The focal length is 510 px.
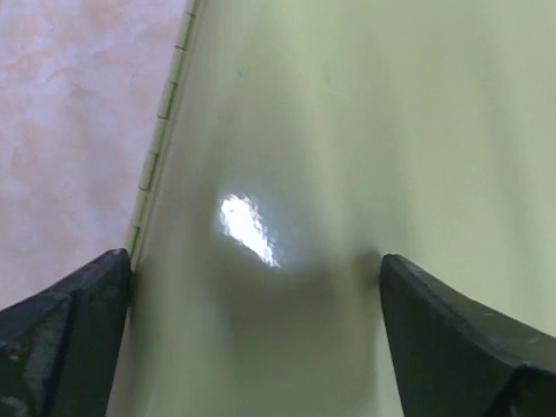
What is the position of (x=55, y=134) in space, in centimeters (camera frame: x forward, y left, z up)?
(33.0, 15.0, 5.0)

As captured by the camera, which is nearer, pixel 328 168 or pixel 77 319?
pixel 77 319

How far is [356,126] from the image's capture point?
0.152 metres

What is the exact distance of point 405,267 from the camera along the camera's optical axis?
132mm

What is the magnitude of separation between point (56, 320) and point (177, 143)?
6.6 cm

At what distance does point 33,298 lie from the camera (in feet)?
0.339

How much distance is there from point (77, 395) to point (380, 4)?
136mm

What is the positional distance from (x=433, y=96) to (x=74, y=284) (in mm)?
118

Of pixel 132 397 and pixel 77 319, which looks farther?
pixel 132 397

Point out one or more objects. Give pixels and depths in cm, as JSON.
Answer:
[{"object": "green cabinet", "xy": [381, 98], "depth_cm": 15.5}]

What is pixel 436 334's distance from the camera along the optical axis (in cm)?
10.4

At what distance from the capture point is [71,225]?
1.072ft

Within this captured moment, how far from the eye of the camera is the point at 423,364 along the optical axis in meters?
0.112

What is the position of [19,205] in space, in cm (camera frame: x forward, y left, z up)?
(32.3, 17.1, 0.2)

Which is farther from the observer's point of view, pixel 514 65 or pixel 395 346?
pixel 514 65

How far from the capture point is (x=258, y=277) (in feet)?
0.467

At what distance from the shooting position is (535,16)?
6.71 inches

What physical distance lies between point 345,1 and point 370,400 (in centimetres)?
12.0
